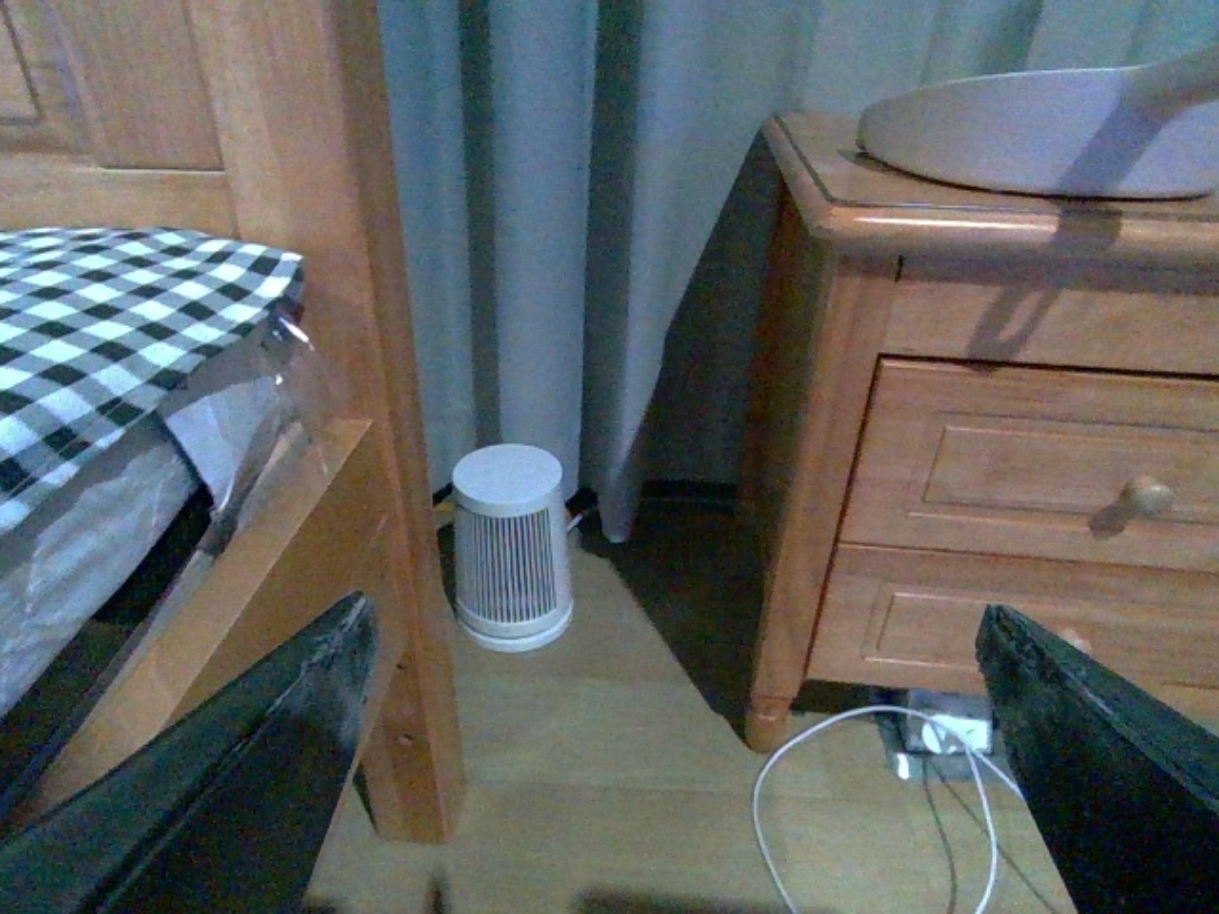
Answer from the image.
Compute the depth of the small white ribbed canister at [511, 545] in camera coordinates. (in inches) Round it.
30 in
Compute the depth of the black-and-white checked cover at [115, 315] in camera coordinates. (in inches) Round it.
10 in
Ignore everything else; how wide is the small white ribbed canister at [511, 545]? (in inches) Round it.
5 in
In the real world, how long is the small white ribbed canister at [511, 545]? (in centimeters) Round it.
23 cm
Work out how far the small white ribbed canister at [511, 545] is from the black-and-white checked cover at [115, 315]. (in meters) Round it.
0.53 m
